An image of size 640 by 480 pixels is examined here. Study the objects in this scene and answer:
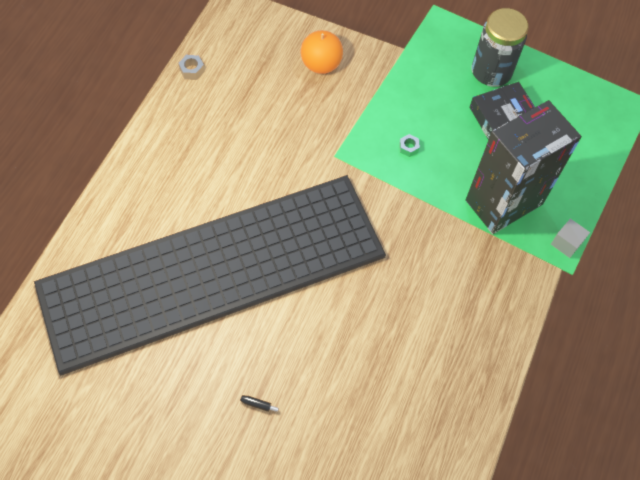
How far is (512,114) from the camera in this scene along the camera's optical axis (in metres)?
1.133

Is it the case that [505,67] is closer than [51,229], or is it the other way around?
[505,67]

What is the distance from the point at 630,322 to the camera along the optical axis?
1843 millimetres

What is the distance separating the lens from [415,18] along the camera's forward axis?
7.286 feet

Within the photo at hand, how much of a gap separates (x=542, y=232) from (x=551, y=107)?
0.191 m

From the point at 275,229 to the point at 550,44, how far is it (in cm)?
142.1

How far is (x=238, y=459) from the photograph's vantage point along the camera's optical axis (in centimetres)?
94.4

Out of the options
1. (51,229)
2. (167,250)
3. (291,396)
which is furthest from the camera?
(51,229)

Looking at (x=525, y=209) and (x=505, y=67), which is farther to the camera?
(x=505, y=67)

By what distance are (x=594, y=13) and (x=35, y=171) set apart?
1.560 meters

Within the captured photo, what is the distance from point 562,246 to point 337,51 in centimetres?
41.6

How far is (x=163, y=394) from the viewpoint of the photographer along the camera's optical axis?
97.5 centimetres

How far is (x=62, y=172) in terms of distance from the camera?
1.980 m

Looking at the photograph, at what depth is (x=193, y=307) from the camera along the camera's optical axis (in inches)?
39.79

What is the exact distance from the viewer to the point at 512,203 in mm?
1012

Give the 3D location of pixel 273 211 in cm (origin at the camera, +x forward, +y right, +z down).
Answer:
(107.0, -6.2, -3.8)

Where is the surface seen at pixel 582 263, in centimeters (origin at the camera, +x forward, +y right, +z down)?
(190.5, 62.2, 5.6)
